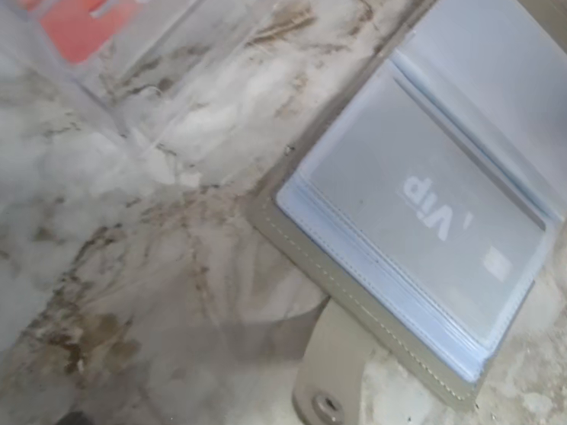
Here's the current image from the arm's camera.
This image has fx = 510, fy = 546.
(1) For this image, determine the depth of the point at (39, 260). [metres]
Solution: 0.168m from the camera.
(2) For this image, determine the depth of the point at (467, 88). [metres]
Solution: 0.199m from the camera.
(3) For this image, determine the depth of the point at (394, 303). [metres]
Solution: 0.182m from the camera.
(4) For this image, determine the depth of the point at (392, 238). [metres]
Solution: 0.184m from the camera.
